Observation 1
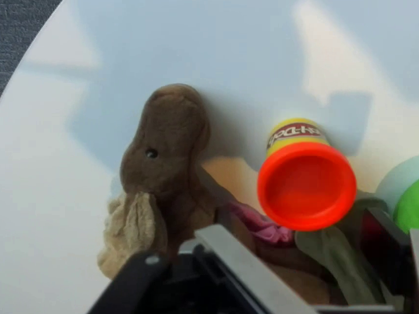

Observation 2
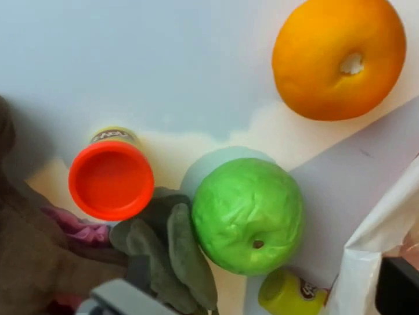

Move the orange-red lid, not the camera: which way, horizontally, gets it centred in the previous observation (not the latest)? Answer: left
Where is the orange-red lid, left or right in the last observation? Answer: left
